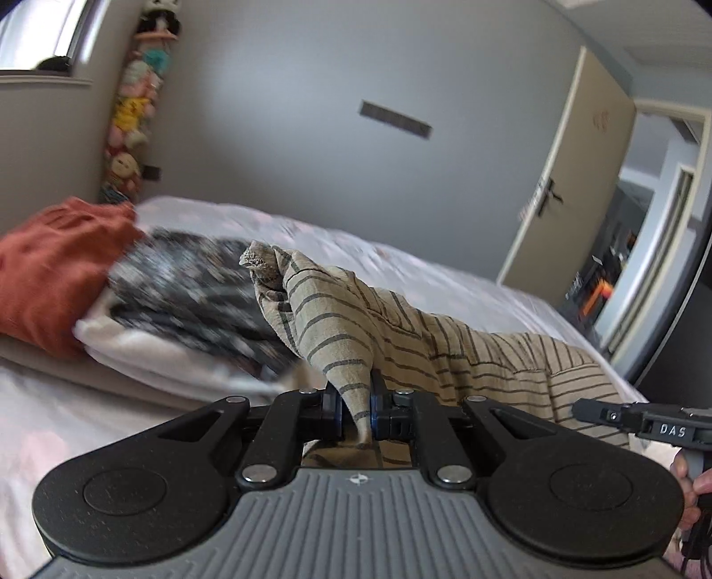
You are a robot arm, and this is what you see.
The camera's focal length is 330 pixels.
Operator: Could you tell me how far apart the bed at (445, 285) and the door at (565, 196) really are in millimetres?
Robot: 1409 millimetres
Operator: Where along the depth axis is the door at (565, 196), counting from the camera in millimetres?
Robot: 1756 millimetres
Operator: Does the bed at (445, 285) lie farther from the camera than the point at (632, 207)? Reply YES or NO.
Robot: NO
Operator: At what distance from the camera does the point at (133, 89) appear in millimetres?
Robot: 1146 millimetres
